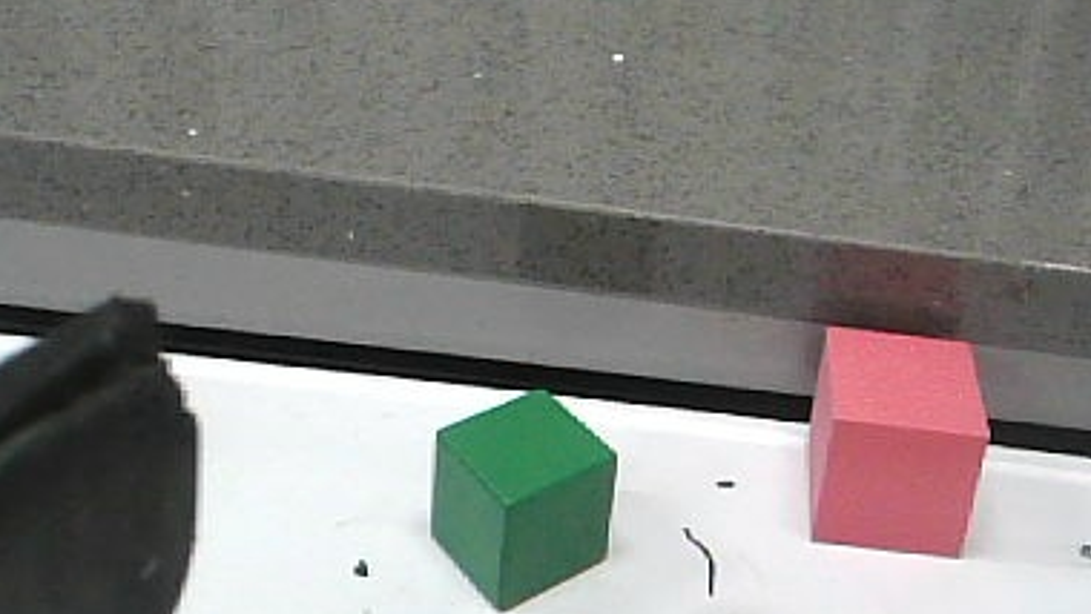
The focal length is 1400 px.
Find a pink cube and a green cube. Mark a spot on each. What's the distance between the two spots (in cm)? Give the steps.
Pink cube: at (902, 420), depth ≈ 52.7 cm
Green cube: at (526, 477), depth ≈ 49.1 cm
Offset across the image ≈ 13.6 cm
Depth offset = 52.7 - 49.1 = 3.6 cm
Distance = √(offset across the image² + depth offset²) = √(13.6² + 3.6²) = 14.1 cm
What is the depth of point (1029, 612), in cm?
53.1
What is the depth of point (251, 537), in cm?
51.8
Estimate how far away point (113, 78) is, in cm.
62.3
